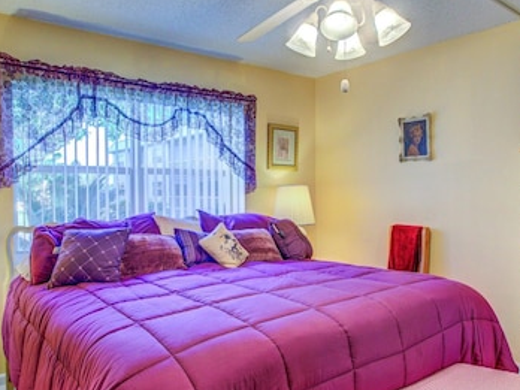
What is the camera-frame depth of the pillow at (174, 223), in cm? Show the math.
Edge pixels: (156, 224), (201, 230)
True size across the view ≈ 34.0 cm
Apparent size = √((201 - 156)² + (230 - 224)²) = 45 px
Focal length ≈ 440 px
Distance from the camera = focal length × true size / apparent size = 440 × 34.0 / 45 = 332.4 cm
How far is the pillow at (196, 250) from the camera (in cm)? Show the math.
Edge pixels: (183, 228), (197, 264)
True size across the view ≈ 27.5 cm
Apparent size = √((197 - 183)² + (264 - 228)²) = 39 px
Distance from the camera = focal length × true size / apparent size = 440 × 27.5 / 39 = 310.3 cm
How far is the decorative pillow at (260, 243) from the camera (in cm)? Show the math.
Edge pixels: (231, 231), (282, 259)
True size across the view ≈ 43.2 cm
Apparent size = √((282 - 231)² + (259 - 231)²) = 58 px
Distance from the camera = focal length × true size / apparent size = 440 × 43.2 / 58 = 327.7 cm
